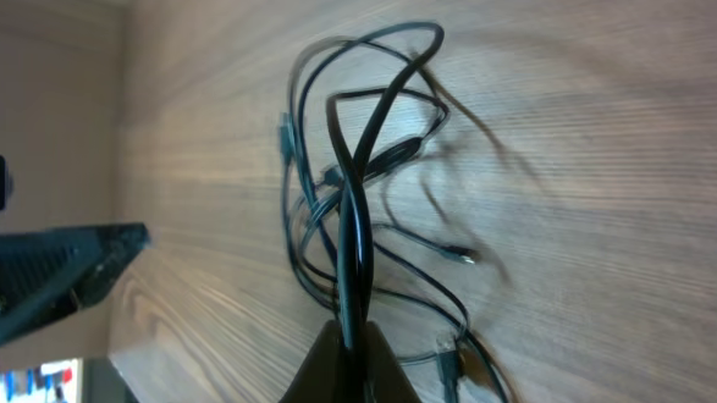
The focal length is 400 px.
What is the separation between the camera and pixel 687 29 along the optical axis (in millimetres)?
167

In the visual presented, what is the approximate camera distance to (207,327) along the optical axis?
0.503 metres

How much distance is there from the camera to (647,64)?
0.176 meters

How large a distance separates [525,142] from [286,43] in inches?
10.50

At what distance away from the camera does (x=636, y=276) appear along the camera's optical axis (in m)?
0.178

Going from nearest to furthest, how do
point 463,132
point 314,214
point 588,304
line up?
1. point 588,304
2. point 463,132
3. point 314,214

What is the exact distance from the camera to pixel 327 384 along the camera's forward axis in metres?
0.064

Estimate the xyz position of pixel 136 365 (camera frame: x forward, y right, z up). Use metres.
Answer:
(0.725, -0.409, -0.303)

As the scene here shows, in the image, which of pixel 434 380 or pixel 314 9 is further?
pixel 314 9

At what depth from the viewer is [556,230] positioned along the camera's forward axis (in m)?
0.203

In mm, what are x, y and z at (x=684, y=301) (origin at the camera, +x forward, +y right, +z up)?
(166, 136, -42)

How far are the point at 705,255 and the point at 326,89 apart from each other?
273mm

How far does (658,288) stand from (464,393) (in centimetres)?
12.2

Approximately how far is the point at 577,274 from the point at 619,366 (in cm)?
4.4

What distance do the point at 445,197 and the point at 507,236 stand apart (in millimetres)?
47

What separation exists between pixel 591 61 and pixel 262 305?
1.149 feet

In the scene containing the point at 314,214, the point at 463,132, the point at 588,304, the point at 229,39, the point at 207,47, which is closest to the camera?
the point at 588,304

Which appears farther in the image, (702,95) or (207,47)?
(207,47)

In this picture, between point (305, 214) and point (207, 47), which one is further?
point (207, 47)

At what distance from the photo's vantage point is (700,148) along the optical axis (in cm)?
16.3

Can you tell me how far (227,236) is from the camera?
0.466 metres

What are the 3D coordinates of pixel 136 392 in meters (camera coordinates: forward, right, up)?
(0.722, -0.407, -0.350)

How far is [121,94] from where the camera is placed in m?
0.850
